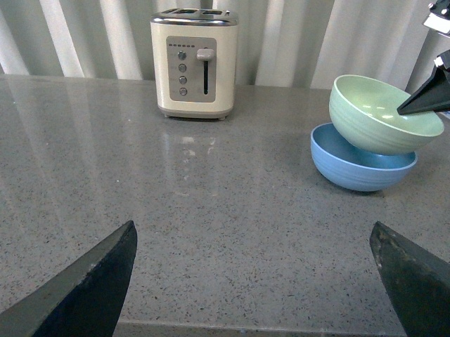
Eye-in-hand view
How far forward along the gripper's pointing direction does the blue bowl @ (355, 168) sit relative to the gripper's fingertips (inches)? 8.2 inches.
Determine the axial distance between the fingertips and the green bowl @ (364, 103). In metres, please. 0.325 metres.
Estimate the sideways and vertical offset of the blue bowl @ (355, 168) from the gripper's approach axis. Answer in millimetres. Right: 144 millimetres, then down: 91 millimetres.
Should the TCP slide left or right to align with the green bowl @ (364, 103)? Right.
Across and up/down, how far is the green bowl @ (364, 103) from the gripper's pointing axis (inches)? Right: 7.7 inches, then down: 1.8 inches.
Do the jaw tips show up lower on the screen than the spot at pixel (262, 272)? No.
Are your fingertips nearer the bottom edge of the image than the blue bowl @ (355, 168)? Yes.
